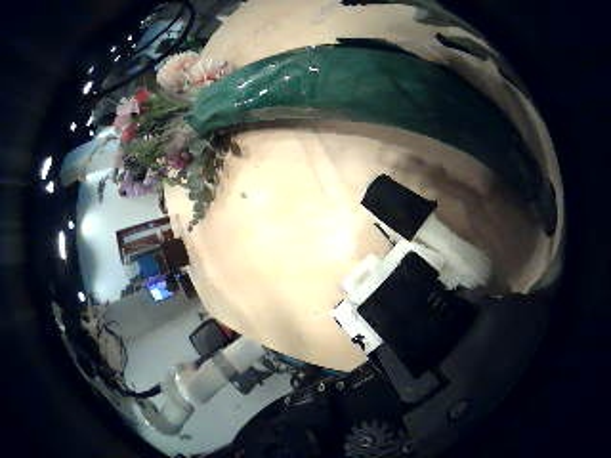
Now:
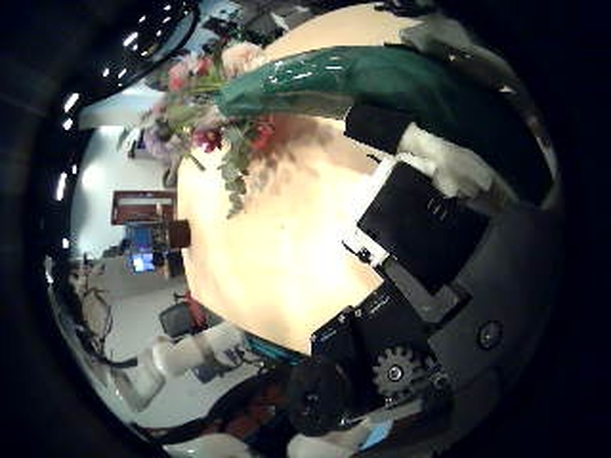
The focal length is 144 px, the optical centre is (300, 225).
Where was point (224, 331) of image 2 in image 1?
[242, 347]
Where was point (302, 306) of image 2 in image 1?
[316, 313]
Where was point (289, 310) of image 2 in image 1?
[300, 319]
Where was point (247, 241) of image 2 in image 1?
[230, 240]
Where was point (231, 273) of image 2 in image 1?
[229, 283]
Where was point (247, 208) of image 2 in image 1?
[219, 199]
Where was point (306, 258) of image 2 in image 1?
[302, 242]
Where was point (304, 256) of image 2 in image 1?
[299, 240]
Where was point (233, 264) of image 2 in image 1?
[227, 272]
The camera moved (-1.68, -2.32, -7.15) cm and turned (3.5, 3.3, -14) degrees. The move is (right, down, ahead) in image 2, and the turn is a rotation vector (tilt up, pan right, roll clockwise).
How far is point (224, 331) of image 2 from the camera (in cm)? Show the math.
Match in image 1: (242, 347)
Lens distortion: too large to triangulate
Estimated depth ≈ 37.9 cm
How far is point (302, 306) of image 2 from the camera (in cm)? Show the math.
Match in image 1: (316, 313)
Lens distortion: too large to triangulate
Estimated depth ≈ 19.5 cm
